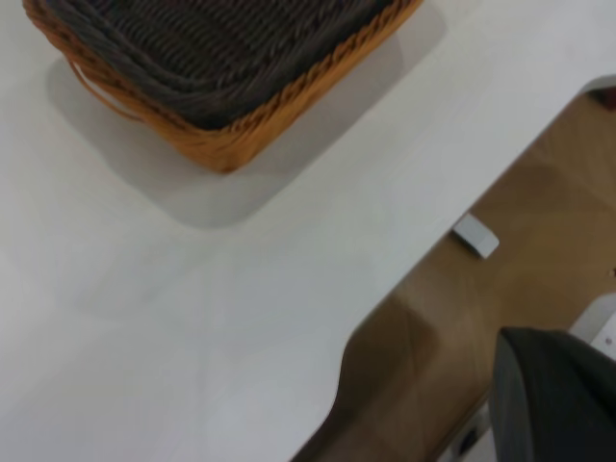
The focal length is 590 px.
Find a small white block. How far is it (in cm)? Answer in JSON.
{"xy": [474, 237], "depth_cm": 150.3}
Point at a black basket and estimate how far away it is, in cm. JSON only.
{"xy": [222, 48], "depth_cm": 48.7}
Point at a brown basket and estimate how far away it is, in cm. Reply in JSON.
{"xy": [241, 144], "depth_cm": 38.7}
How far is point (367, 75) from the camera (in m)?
0.55
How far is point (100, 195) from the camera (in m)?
0.47
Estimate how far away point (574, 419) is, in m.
0.08
